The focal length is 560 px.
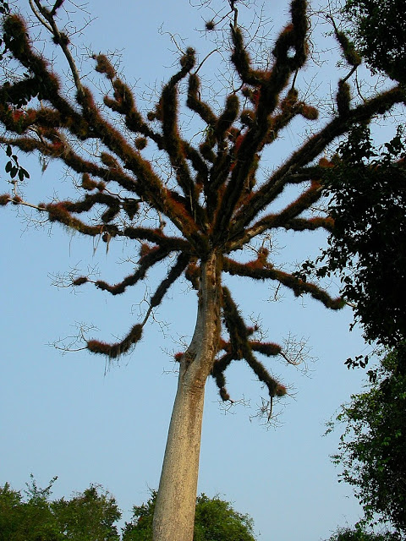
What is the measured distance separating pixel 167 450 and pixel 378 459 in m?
6.37

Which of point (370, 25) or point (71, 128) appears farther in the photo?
point (71, 128)

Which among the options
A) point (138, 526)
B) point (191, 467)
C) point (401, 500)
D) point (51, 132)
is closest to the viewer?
point (191, 467)

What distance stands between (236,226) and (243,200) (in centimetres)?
62

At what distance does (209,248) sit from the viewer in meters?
10.7

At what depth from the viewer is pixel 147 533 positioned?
14.9 meters

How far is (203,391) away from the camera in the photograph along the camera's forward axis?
9.27 metres

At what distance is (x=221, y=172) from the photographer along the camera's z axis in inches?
419

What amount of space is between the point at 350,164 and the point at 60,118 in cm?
518

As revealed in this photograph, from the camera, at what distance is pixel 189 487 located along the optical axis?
8.20 metres

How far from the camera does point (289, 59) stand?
28.5 ft

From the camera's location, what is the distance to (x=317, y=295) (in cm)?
1270

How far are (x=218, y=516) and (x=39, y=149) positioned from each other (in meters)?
12.9

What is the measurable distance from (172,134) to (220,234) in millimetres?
2084

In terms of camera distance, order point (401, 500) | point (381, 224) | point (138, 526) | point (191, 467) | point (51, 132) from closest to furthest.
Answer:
point (381, 224) → point (191, 467) → point (51, 132) → point (401, 500) → point (138, 526)

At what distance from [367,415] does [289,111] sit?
7.58m

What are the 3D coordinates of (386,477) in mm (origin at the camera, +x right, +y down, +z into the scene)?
(4163, 4701, 12758)

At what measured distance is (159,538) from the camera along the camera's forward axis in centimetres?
773

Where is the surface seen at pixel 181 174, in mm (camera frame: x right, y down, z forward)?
(-401, -1785, 10438)

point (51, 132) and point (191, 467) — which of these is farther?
point (51, 132)

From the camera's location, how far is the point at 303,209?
11227 mm

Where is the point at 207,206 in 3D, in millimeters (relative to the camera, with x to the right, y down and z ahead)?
(92, -1265, 11117)

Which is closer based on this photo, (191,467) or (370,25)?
(370,25)
